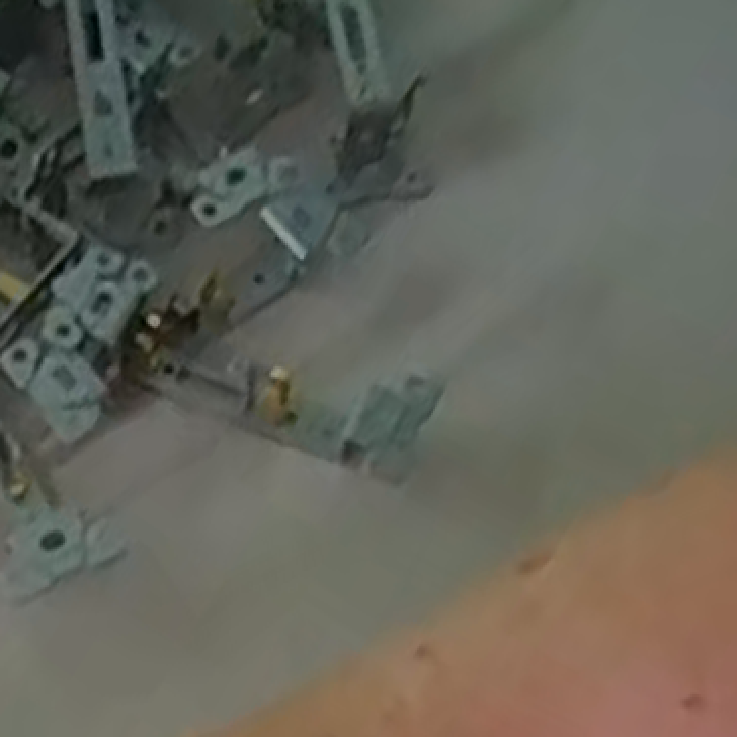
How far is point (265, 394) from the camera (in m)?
0.43
